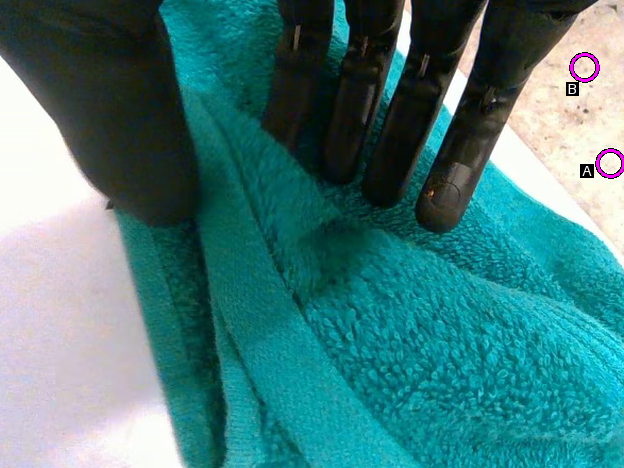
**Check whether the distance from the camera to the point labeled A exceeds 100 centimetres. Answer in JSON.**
{"answer": false}

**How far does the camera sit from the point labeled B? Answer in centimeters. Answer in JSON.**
{"answer_cm": 51.6}

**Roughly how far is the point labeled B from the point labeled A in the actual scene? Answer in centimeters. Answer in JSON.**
{"answer_cm": 12.4}

